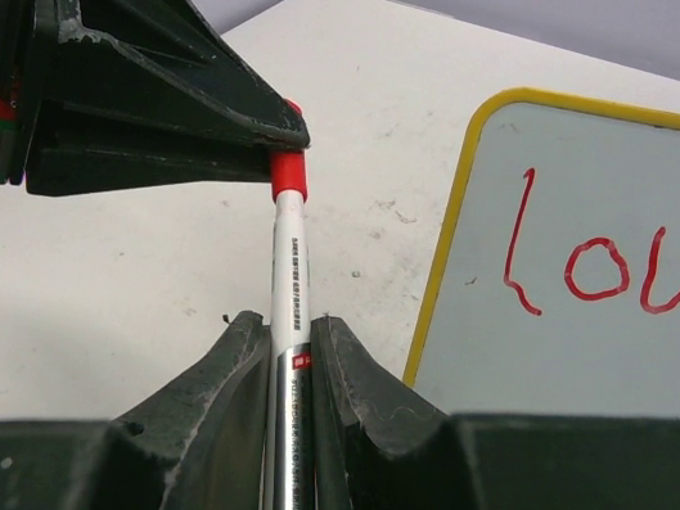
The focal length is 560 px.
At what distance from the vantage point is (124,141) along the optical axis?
15.7cm

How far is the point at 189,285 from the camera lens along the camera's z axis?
41.5 cm

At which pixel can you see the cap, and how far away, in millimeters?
[289,174], 172 millimeters

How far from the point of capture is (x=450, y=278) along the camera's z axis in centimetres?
25.2

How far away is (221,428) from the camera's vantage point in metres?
0.072

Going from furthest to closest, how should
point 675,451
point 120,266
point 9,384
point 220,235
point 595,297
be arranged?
point 220,235
point 120,266
point 9,384
point 595,297
point 675,451

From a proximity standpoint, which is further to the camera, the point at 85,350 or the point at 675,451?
the point at 85,350

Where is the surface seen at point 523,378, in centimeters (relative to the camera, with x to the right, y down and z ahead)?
(8.1, 5.5, 25.4)

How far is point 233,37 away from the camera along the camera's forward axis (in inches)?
27.97

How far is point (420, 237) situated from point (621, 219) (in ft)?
0.778

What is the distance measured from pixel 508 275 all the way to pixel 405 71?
1.532 feet

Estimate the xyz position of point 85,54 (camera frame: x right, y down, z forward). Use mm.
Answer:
(-58, -46, 124)

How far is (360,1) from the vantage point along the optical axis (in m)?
0.794

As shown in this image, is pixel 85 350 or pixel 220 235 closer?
pixel 85 350

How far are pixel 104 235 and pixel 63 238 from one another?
34 mm

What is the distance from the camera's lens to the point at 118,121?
0.513 feet

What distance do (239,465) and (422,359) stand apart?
20.1 centimetres

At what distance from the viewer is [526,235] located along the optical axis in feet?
0.780
